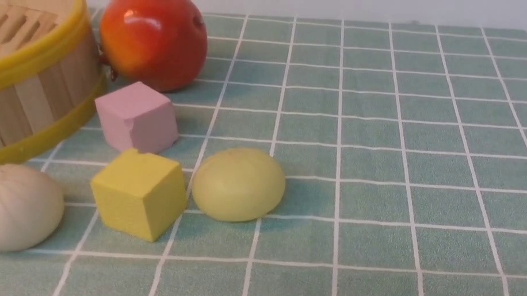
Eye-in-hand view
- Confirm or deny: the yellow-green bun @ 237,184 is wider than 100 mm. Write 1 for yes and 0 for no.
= 0
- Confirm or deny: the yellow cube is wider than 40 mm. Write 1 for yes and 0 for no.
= 1
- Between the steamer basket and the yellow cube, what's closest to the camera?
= yellow cube
